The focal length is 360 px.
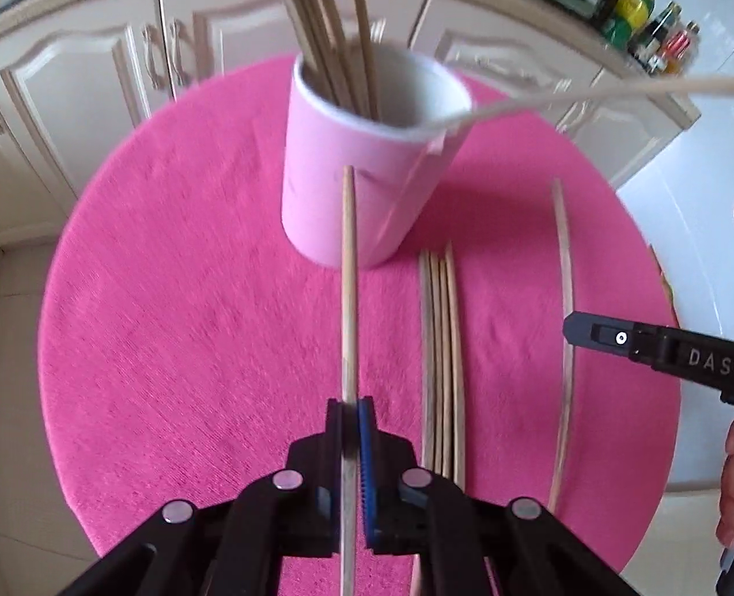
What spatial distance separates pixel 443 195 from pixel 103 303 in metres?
0.246

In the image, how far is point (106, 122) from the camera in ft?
1.618

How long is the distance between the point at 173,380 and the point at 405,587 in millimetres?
172

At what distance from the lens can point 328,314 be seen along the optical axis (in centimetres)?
20.0

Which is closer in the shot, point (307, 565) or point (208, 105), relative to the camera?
point (307, 565)

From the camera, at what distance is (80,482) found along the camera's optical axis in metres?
0.125

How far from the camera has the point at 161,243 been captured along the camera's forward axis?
190 mm

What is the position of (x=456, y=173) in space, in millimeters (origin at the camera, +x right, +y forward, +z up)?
(73, 271, 102)

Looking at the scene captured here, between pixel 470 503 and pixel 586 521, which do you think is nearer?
pixel 470 503

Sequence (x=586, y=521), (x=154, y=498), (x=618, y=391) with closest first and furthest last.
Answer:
(x=154, y=498), (x=586, y=521), (x=618, y=391)

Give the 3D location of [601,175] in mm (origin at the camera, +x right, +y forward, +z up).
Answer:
(290, 349, 154)

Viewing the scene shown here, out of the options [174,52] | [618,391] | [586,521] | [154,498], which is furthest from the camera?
[174,52]

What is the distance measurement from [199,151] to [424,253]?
177 millimetres

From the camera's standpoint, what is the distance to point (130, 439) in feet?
0.474

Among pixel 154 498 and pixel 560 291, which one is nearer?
pixel 154 498

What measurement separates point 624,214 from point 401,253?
31.1 cm

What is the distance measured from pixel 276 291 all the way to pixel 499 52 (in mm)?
615

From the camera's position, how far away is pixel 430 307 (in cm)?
21.4

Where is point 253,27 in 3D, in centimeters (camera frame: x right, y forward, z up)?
(-16.8, 41.5, 43.1)

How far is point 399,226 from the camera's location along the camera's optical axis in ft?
0.590

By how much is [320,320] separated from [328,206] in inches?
2.60

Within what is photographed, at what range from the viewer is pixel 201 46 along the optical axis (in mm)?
422

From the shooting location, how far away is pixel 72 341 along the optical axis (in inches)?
6.04
